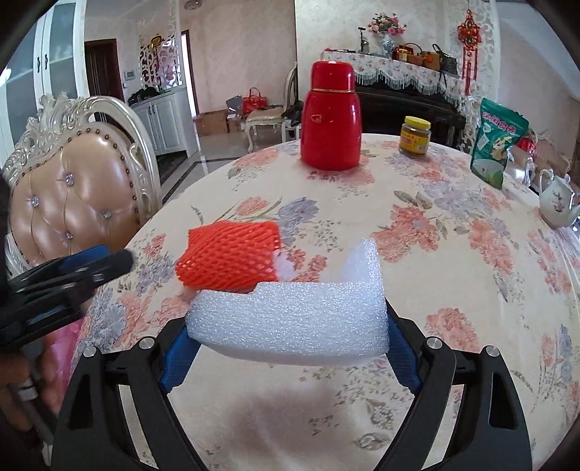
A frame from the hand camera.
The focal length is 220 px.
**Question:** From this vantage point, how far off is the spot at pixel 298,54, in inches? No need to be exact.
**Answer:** 70 in

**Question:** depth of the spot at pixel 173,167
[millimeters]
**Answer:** 2556 mm

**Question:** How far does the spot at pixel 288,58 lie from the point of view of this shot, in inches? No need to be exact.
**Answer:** 105 in

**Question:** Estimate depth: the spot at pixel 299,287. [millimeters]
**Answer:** 101 mm

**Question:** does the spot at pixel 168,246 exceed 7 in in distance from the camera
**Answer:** Yep

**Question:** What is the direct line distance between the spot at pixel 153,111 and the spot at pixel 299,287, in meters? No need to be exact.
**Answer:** 3.24 m

